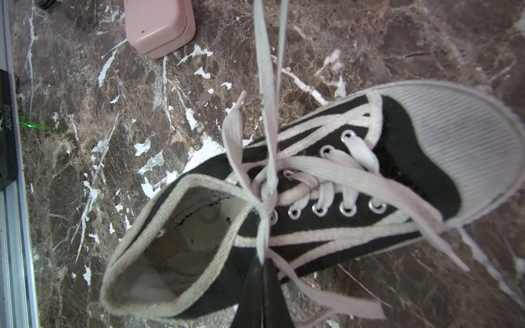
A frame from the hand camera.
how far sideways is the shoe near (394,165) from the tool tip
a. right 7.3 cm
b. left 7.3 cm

a.

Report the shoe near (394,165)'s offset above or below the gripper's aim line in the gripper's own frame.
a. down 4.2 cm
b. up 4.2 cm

b.

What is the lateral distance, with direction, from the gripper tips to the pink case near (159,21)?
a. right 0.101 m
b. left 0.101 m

b.

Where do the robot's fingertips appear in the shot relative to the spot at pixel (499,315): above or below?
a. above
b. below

a.

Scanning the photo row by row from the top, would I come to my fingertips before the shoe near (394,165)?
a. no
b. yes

a.

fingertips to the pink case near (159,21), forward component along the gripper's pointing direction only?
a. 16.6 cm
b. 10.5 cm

a.

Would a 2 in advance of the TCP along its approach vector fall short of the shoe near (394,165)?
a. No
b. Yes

a.

